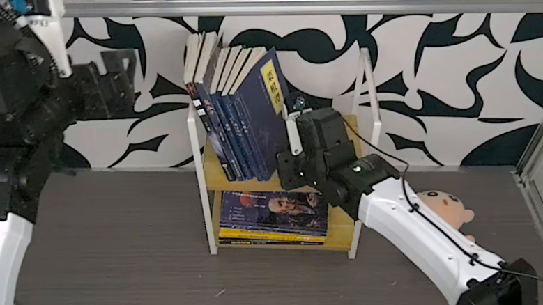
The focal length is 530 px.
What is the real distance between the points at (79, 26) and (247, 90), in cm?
40.5
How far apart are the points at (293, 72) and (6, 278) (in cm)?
77.5
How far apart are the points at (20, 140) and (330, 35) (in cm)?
71.9
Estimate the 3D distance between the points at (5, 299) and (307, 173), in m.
0.445
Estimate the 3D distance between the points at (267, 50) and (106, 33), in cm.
34.5
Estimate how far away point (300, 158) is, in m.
0.821
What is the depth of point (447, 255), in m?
0.593
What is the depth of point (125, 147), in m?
1.244
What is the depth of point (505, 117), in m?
1.177
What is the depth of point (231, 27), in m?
1.019
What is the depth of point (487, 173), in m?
1.261
